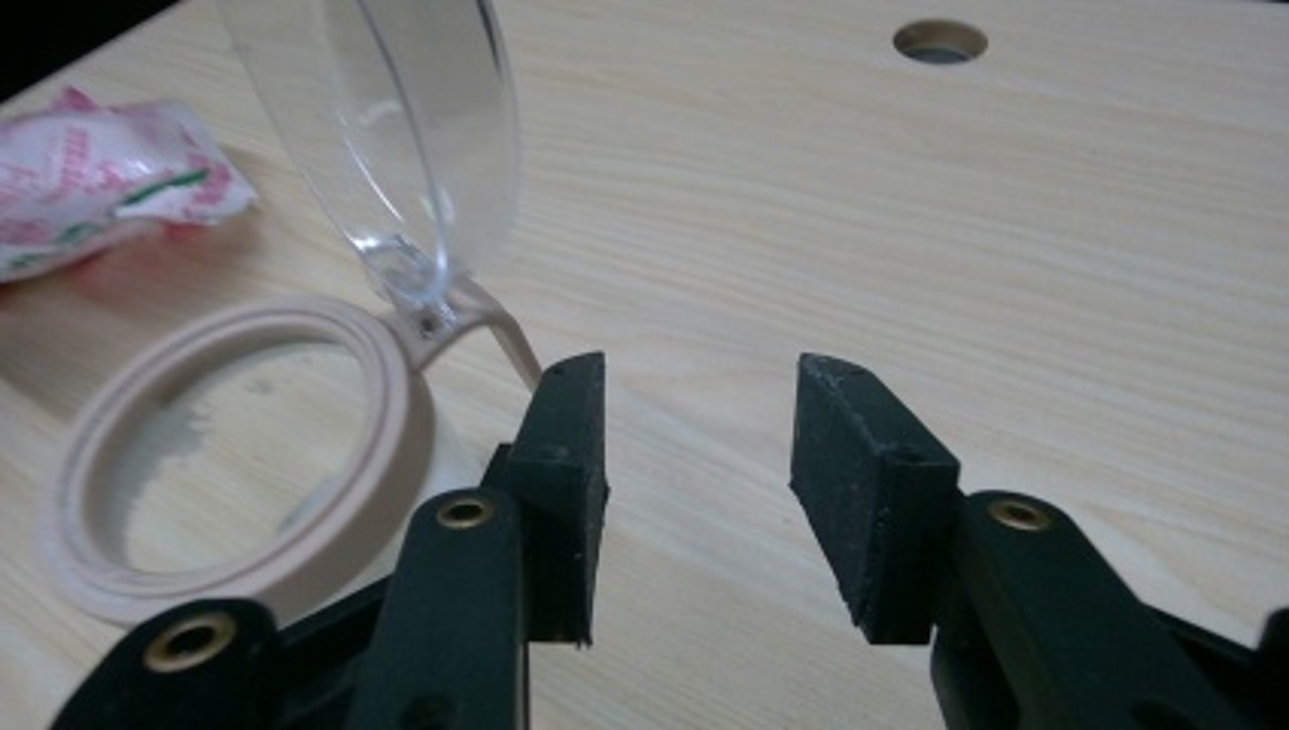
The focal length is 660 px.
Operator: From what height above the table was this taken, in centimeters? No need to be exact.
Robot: Approx. 20 centimetres.
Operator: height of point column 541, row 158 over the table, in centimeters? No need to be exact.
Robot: Approx. 0 centimetres.
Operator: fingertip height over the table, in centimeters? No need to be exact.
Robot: Approx. 11 centimetres.
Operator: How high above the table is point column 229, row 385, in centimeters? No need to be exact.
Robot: Approx. 8 centimetres.
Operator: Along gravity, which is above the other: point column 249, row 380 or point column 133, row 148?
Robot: Point column 249, row 380.
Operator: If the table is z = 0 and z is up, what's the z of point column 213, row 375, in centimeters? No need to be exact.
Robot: Approx. 8 centimetres.
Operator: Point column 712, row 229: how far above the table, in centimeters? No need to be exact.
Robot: Approx. 0 centimetres.
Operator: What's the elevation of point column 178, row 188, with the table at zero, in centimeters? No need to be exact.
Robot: Approx. 5 centimetres.
